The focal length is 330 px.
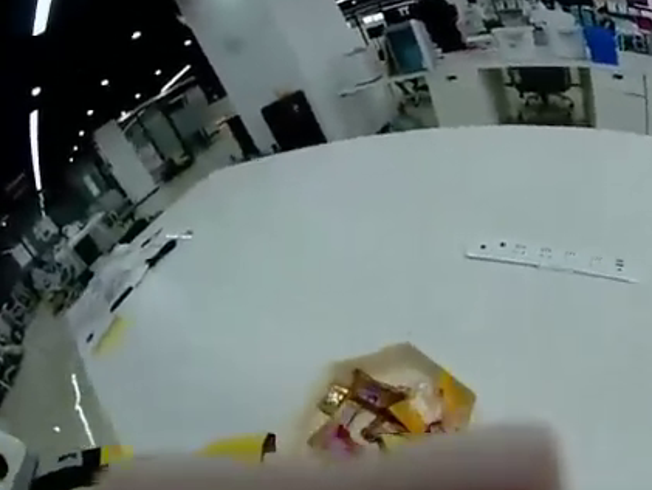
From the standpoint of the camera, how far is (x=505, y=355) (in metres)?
0.324

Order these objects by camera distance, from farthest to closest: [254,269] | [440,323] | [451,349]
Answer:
1. [254,269]
2. [440,323]
3. [451,349]

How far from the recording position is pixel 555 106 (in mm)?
2483

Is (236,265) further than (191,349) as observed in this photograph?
Yes

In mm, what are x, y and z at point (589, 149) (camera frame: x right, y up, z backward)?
(621, 255, -576)

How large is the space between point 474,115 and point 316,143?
4.422 ft

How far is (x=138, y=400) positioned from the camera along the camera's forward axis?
50.8cm

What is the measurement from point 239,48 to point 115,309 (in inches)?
102.72

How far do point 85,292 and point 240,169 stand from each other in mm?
952

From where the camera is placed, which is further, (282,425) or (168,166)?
(168,166)

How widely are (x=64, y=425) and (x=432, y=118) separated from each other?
4.199 m

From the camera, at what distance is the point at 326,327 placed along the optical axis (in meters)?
0.483

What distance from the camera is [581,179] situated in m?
0.510

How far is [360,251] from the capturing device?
604mm

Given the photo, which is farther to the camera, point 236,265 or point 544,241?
point 236,265

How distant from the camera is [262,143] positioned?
316.8cm

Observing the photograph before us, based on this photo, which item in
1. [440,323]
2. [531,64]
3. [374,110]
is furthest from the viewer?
[374,110]

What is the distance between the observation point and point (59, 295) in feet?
12.311

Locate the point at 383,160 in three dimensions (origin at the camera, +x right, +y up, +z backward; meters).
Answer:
(0.164, 0.248, -0.927)

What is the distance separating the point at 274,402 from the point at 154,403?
0.885 ft

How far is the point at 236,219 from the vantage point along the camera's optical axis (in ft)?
3.351

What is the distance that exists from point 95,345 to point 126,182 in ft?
18.121

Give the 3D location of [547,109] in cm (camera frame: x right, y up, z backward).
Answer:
(212.8, 141.3, -248.8)
